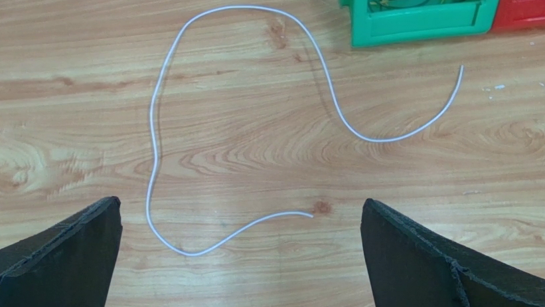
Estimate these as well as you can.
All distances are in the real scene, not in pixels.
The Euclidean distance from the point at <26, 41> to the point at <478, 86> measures 43.8 cm.
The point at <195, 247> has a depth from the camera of 38.0 cm.
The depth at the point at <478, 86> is 40.9 cm.
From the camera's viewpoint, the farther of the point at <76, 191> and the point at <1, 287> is the point at <76, 191>.
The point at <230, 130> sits 39.9 cm from the camera.
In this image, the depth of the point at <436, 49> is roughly 41.5 cm.
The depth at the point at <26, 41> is 41.4 cm.
